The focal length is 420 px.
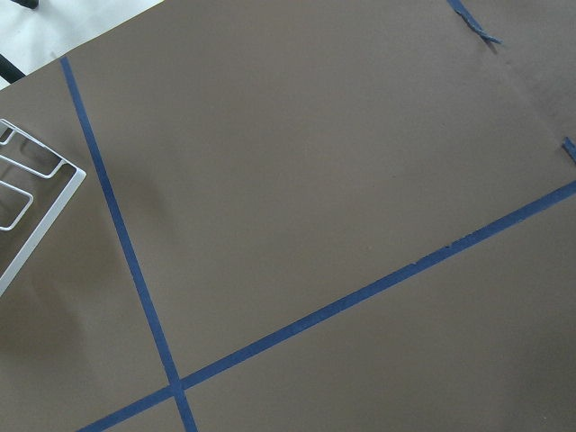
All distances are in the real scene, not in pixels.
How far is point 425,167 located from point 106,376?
34.9 centimetres

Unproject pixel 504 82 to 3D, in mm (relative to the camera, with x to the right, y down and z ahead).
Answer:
(202, -127, 391)

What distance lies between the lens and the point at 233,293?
1.258ft

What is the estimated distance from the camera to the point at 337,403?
0.345m

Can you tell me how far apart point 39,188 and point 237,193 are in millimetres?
218

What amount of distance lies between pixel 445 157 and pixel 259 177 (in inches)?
6.87

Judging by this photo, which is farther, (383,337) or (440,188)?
(440,188)

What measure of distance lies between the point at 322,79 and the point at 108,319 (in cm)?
31.4

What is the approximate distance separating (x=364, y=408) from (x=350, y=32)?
35.8 cm

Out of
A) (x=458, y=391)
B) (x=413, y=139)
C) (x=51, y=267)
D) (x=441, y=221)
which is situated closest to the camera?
(x=458, y=391)

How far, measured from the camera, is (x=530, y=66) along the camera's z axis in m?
0.390

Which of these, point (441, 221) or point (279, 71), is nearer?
point (441, 221)

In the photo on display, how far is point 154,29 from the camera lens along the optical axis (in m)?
0.476

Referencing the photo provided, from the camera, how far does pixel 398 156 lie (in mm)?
390

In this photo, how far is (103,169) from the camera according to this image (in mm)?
441

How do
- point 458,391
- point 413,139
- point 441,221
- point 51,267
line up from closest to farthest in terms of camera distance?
1. point 458,391
2. point 441,221
3. point 413,139
4. point 51,267

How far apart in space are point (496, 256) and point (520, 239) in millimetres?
25

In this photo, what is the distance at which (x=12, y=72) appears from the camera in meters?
0.566

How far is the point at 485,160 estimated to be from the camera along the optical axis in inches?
14.76

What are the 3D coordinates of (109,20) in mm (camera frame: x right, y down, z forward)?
(-265, -294, 618)

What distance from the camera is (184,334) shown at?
38.2 cm

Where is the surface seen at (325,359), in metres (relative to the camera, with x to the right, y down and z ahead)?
(0.031, 0.120, 0.356)

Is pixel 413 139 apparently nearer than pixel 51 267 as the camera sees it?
Yes
